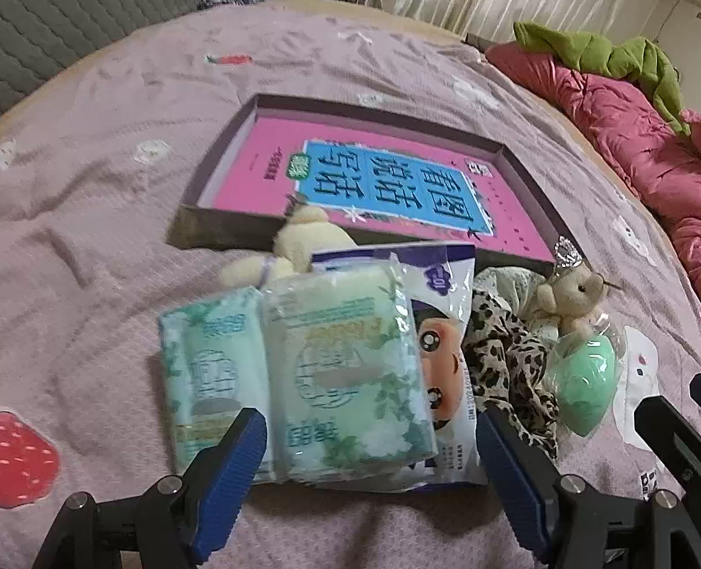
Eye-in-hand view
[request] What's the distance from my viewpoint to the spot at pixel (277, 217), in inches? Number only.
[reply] 7.6
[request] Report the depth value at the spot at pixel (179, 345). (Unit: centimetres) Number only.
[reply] 12.9
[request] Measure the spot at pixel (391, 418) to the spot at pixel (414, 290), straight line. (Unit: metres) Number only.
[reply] 0.062
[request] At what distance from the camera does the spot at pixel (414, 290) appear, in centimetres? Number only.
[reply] 15.3
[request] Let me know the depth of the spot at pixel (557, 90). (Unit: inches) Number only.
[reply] 31.7
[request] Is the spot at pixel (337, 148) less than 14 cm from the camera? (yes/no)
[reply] No.
